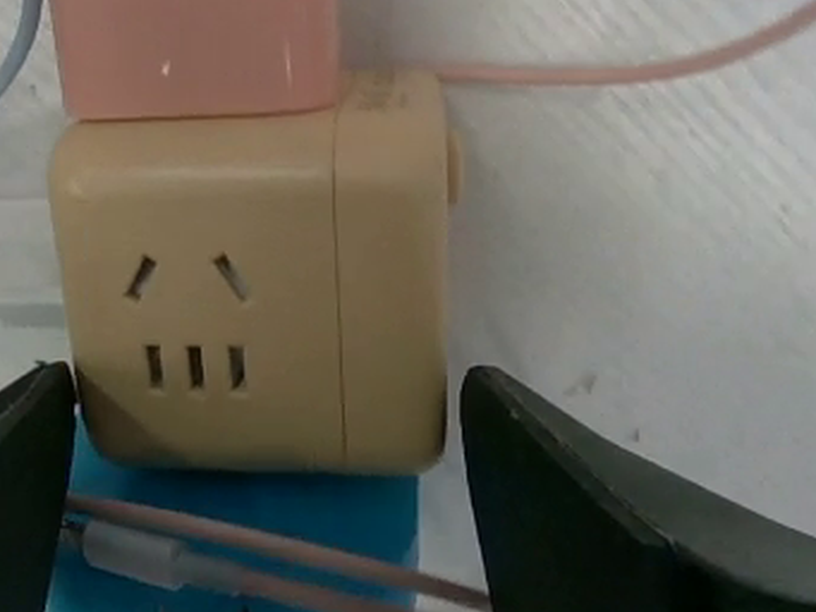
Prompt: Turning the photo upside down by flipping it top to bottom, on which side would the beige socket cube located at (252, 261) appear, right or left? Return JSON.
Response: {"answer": "left"}

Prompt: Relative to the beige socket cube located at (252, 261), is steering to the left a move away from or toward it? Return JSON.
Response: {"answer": "toward"}

